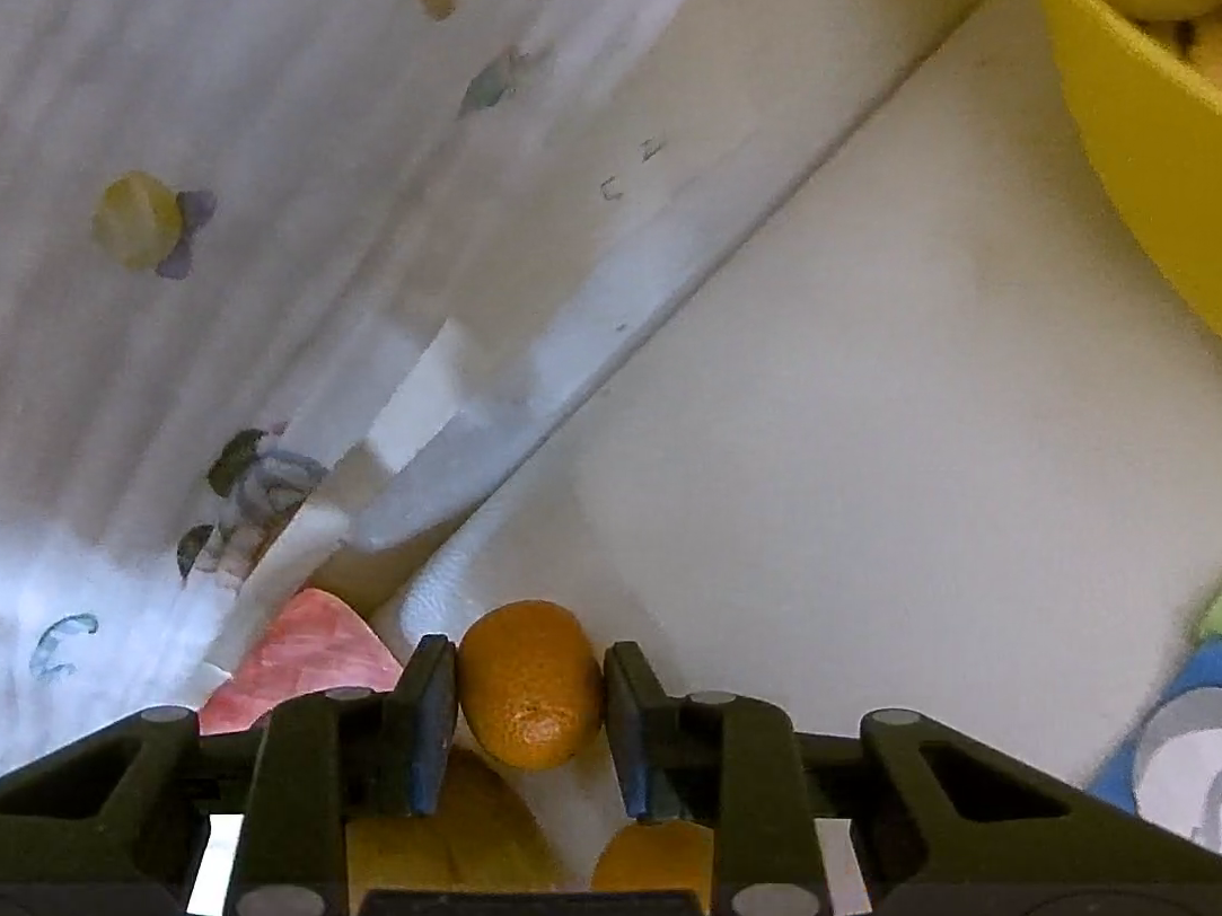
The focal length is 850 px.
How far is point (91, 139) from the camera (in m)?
0.092
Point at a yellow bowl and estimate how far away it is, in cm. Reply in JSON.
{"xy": [1198, 214], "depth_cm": 9.8}
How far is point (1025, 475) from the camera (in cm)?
14.9
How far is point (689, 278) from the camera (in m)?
0.200
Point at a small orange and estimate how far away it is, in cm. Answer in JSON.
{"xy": [529, 683], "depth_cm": 13.4}
